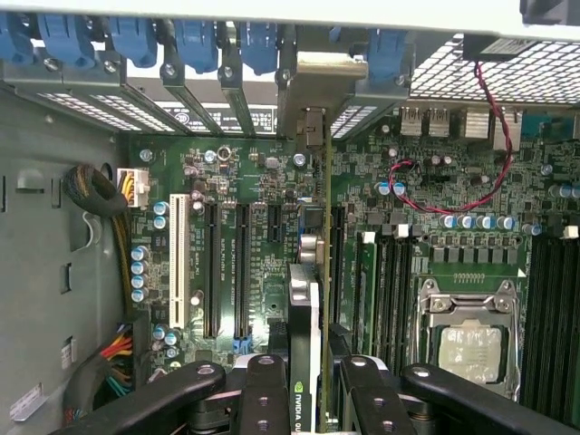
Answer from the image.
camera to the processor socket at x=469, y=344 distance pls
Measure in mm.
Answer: 243 millimetres.
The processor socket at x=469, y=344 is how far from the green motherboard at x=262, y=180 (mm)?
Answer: 181 millimetres.
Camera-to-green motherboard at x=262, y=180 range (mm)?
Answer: 237 millimetres.
